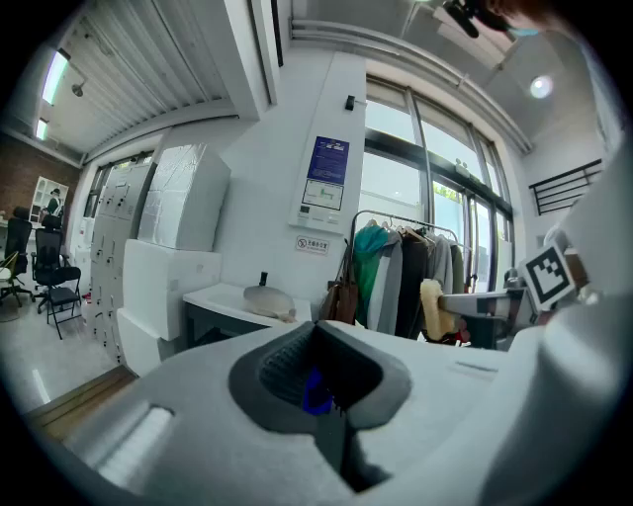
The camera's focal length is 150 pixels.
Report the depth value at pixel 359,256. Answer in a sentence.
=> From the lens, pixel 359,256 is about 107.7 centimeters away.
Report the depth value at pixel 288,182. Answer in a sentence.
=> From the lens, pixel 288,182 is about 114.9 centimeters away.
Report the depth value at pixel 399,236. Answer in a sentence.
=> From the lens, pixel 399,236 is about 86.2 centimeters away.
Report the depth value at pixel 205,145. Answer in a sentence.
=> From the lens, pixel 205,145 is about 69.6 centimeters away.
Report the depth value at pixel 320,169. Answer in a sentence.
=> From the lens, pixel 320,169 is about 113.7 centimeters away.
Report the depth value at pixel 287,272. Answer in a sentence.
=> From the lens, pixel 287,272 is about 111.3 centimeters away.
